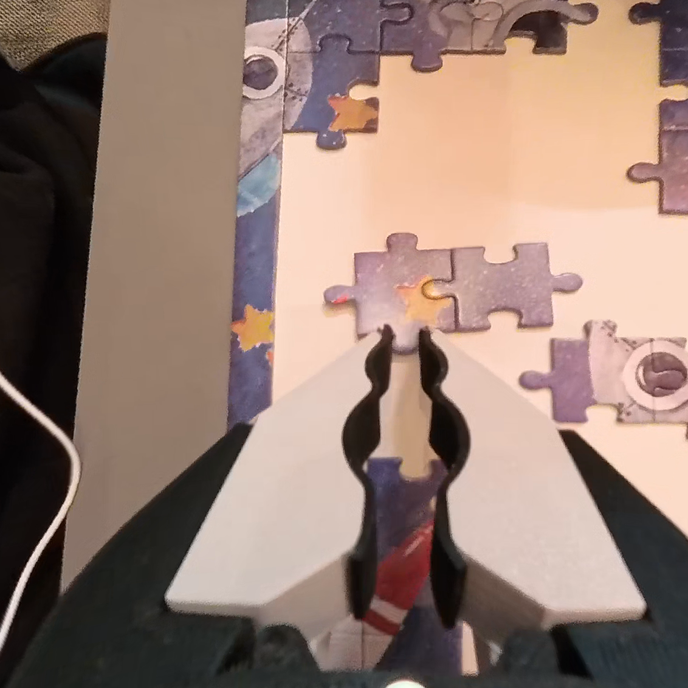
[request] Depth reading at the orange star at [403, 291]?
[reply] 16 cm
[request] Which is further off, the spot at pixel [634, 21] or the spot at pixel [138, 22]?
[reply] The spot at pixel [138, 22]
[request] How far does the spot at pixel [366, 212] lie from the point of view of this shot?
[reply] 17 cm
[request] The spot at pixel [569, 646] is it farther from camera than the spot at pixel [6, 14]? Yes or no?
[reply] No
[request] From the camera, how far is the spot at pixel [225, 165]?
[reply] 18 cm
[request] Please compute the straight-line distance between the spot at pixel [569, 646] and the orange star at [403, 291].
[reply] 12 cm
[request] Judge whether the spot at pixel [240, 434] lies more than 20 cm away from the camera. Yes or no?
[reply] No
